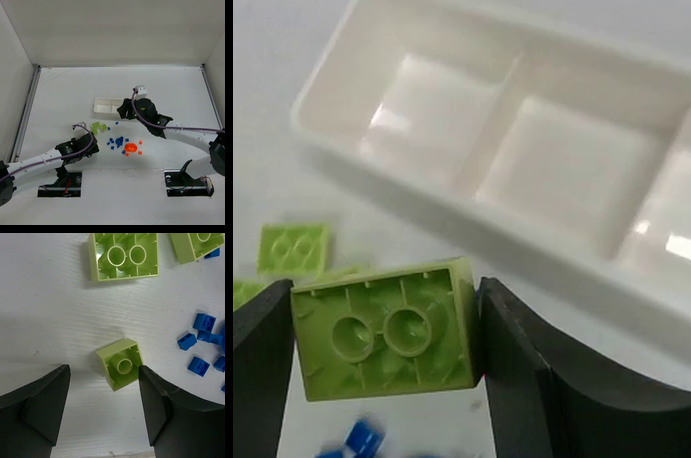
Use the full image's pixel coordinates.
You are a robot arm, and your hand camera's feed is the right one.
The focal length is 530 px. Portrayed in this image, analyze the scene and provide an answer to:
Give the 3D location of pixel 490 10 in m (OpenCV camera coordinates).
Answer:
(0.014, -0.107, 0.259)

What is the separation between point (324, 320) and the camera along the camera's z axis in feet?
0.44

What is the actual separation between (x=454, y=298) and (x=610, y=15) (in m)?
0.24

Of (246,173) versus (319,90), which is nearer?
(319,90)

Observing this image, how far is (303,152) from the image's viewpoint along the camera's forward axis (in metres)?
0.35

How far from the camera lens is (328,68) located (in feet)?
0.95

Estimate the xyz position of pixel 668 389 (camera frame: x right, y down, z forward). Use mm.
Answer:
(28, 22, 75)

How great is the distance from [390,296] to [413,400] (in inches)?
7.00

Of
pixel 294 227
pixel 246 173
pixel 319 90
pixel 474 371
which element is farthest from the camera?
pixel 246 173

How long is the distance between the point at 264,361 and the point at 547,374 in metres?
0.06

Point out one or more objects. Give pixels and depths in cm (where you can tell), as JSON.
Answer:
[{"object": "white three-compartment tray", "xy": [379, 172]}, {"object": "lime-green brick", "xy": [385, 345], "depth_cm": 13.2}]

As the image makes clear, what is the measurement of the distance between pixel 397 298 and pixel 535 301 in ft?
0.54

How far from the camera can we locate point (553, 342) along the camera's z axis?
9.7cm

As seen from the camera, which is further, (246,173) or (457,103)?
(246,173)

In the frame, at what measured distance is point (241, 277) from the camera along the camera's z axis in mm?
340

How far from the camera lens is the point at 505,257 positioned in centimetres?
29.3

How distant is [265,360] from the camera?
11.0 cm

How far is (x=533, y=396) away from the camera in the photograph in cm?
8.8
